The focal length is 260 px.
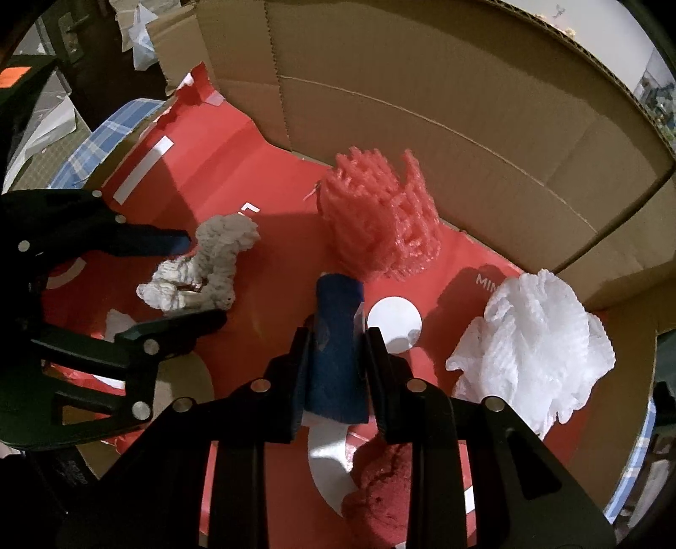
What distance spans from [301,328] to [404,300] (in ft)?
0.20

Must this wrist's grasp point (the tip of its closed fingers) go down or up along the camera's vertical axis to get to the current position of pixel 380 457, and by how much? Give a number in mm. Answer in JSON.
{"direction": "down", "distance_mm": 57}

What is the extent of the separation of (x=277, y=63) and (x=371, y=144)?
0.254 ft

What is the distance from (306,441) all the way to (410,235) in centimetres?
11.5

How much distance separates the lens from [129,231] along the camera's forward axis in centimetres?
10.6

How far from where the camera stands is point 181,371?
0.396ft

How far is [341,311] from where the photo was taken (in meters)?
0.12

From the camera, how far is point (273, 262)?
154mm

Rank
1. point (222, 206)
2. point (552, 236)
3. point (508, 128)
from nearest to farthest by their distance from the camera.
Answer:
point (508, 128) → point (552, 236) → point (222, 206)

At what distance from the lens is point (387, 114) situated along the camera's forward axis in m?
0.12

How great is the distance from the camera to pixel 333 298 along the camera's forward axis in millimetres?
127

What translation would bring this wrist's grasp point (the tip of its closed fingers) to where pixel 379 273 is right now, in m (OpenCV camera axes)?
(0.021, -0.034, 0.000)

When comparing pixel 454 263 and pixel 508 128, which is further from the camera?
pixel 454 263

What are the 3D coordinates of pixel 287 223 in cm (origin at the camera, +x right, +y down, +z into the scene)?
(-3.1, -3.0, 16.4)

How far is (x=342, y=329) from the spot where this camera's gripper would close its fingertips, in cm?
1.6

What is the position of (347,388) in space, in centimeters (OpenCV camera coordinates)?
(0.5, 5.1, 10.3)

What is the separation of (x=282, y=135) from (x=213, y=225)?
0.09 metres

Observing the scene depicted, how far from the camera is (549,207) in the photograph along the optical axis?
100 millimetres

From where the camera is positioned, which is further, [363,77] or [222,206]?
[222,206]

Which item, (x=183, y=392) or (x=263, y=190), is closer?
(x=183, y=392)

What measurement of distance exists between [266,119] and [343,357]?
17.0cm

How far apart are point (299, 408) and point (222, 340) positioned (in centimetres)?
7.8

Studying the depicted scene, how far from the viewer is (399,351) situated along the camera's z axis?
0.14m

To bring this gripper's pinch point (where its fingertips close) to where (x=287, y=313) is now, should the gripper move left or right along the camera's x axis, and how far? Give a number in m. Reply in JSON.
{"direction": "left", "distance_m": 0.028}

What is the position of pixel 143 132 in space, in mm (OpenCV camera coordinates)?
(-131, -93, 123)

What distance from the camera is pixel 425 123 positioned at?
11.0cm

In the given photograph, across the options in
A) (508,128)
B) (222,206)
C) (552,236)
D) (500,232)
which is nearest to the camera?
(508,128)
